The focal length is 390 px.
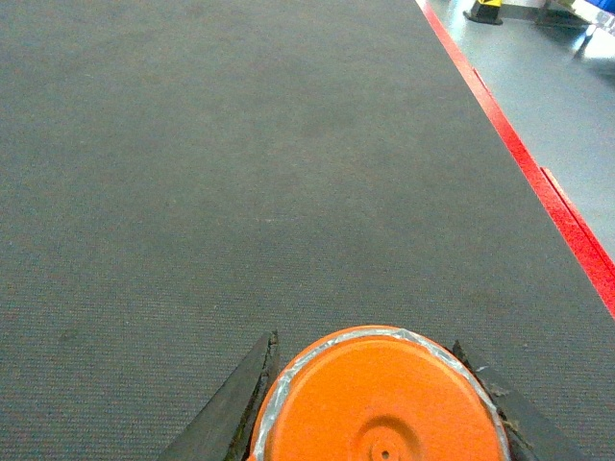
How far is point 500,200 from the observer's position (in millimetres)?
389

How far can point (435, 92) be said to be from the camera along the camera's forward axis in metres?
0.550

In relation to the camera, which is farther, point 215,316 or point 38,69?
point 38,69

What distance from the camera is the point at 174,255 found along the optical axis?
0.291 metres

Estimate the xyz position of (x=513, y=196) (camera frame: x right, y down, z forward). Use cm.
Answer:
(20.7, -4.5, 39.6)

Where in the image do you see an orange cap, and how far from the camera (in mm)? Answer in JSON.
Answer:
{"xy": [383, 398], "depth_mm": 66}

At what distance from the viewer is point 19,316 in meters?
0.247

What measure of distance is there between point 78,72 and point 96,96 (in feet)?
0.223

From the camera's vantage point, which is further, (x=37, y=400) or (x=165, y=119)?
(x=165, y=119)

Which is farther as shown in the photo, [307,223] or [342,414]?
[307,223]

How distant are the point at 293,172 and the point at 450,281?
0.586ft

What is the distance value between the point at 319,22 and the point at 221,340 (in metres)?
0.651

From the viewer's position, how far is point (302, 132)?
43.4 cm

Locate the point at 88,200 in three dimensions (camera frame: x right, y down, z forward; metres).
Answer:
(-0.190, -0.033, 0.323)

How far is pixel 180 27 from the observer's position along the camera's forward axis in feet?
2.006

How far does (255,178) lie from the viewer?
1.200 feet

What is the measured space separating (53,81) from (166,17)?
0.868 feet

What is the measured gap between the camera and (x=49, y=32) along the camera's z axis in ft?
1.782
